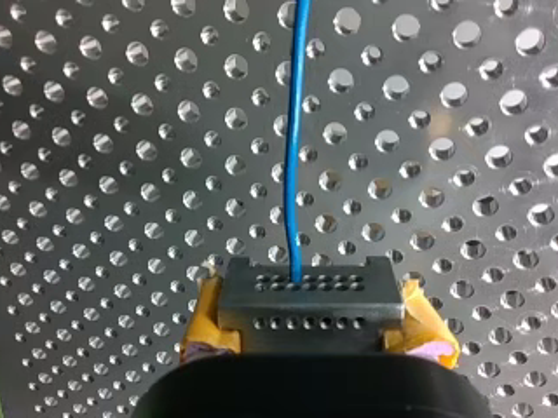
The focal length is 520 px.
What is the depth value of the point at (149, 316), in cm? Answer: 27.4 centimeters, roughly.
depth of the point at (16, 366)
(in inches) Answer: The point at (16, 366) sits about 12.8 inches away.
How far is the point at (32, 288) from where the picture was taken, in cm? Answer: The camera is 28.8 centimeters from the point at (32, 288).
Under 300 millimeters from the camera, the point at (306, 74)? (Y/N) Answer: Y
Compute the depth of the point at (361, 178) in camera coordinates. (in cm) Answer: Close to 20.7 centimeters.
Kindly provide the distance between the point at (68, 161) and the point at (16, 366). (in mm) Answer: About 158 millimeters apart.
